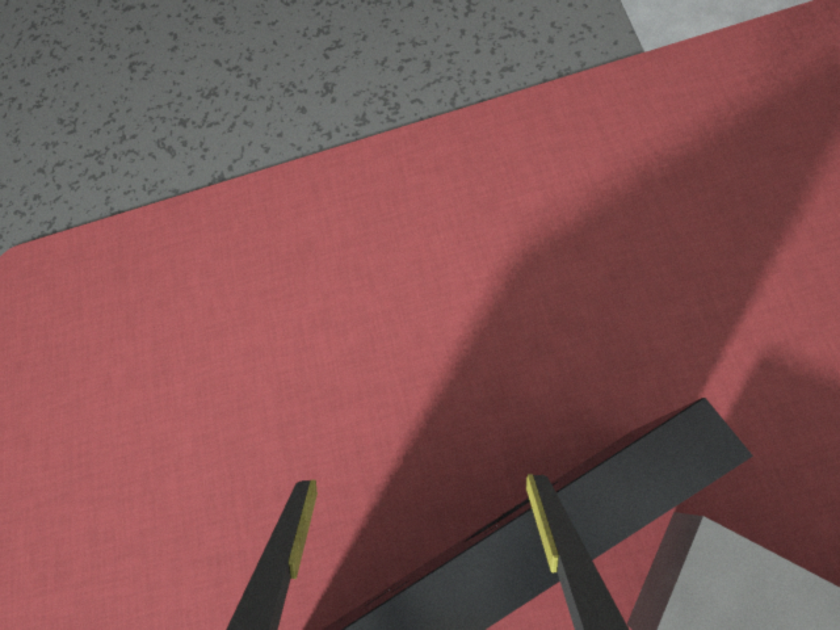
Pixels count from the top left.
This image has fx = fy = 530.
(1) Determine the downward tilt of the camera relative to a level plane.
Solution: 70°
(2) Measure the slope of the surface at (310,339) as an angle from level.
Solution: 0°
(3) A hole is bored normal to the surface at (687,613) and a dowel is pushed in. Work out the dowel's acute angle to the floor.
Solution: 90°
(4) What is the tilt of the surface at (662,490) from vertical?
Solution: 90°
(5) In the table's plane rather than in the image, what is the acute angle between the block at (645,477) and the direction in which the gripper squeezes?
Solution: 29°
